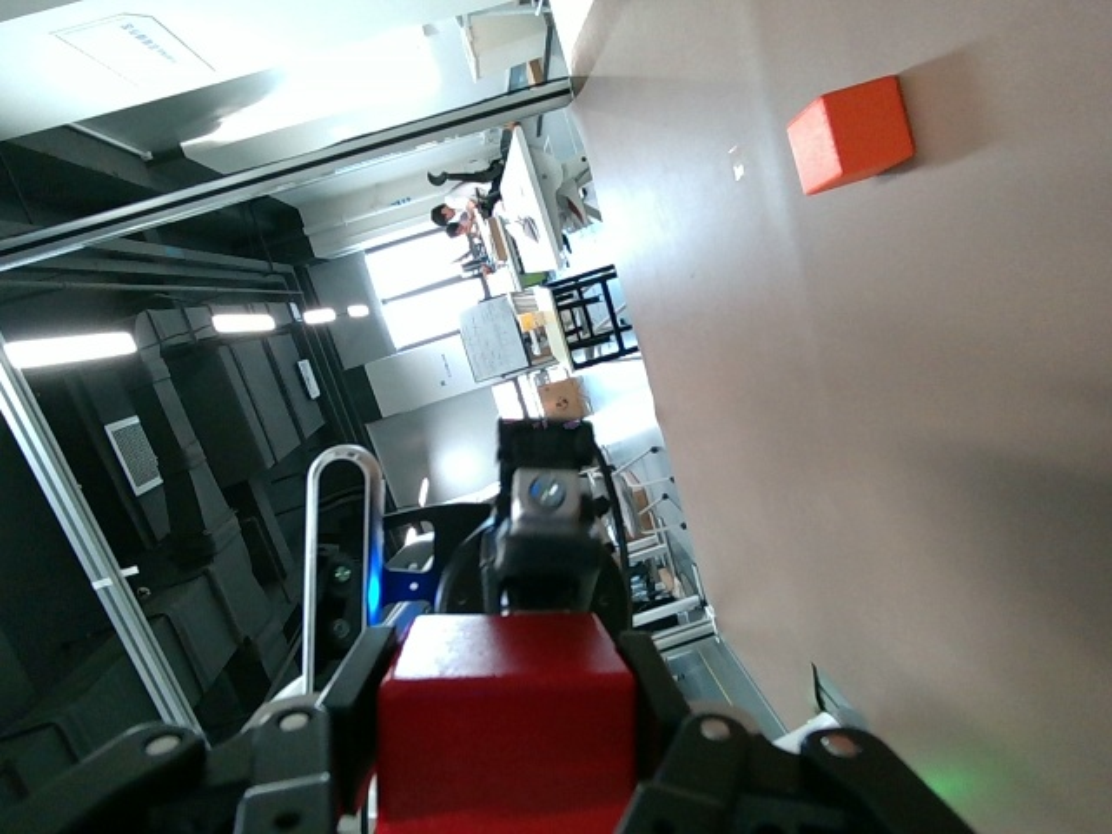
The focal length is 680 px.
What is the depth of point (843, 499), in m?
0.635
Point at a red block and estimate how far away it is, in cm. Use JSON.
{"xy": [852, 134], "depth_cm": 38.8}
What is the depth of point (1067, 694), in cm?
40.9
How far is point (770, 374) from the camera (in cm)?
71.5
